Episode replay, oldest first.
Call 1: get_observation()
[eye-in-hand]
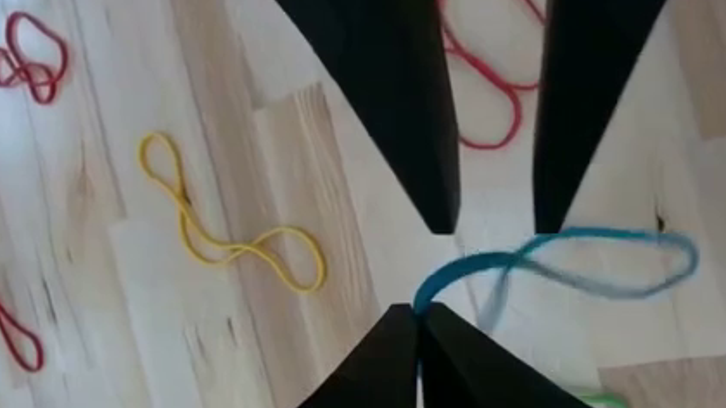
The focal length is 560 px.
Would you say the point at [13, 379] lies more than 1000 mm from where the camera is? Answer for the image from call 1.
No
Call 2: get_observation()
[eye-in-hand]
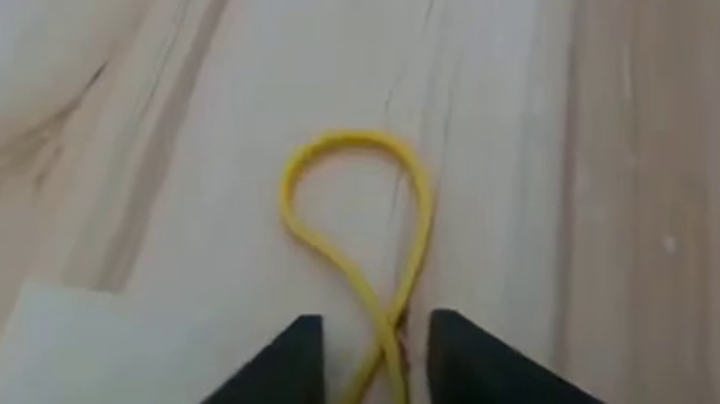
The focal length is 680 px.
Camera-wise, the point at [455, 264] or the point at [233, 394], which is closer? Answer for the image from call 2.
point at [233, 394]
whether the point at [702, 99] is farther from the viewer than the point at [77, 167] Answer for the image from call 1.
No
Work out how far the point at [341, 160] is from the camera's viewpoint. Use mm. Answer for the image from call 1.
262
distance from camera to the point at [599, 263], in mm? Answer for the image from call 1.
208
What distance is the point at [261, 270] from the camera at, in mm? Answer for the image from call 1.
289
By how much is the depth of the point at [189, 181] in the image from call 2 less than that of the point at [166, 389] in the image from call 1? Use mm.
213
